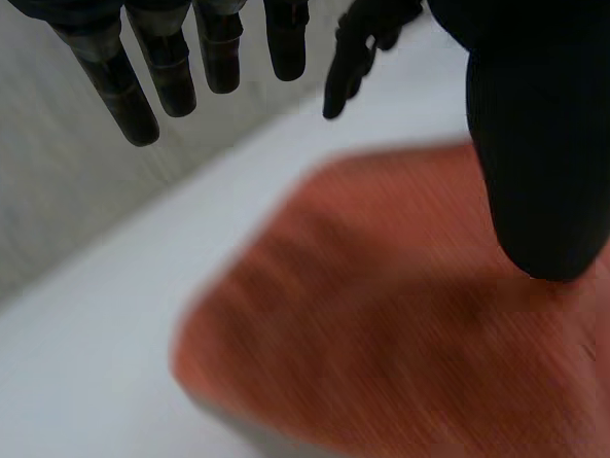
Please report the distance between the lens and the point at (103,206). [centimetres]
61 centimetres
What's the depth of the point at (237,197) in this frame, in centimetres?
47 centimetres
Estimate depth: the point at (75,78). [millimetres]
562 millimetres
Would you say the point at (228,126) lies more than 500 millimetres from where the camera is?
yes
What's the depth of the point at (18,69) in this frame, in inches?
21 inches
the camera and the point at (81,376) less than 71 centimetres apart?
yes
